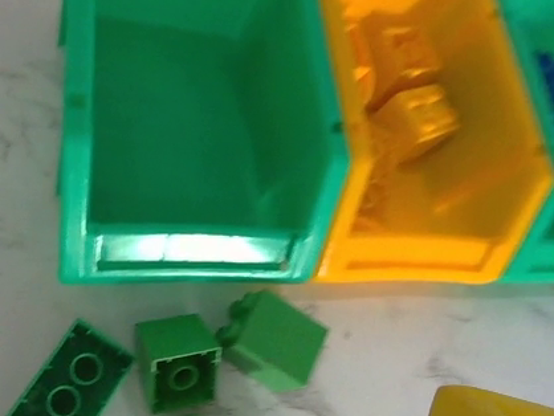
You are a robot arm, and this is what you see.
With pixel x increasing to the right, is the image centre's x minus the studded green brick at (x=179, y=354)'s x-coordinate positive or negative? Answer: positive
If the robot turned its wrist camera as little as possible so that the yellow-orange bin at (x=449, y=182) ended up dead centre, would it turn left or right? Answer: right
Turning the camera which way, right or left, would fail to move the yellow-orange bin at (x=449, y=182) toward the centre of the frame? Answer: left
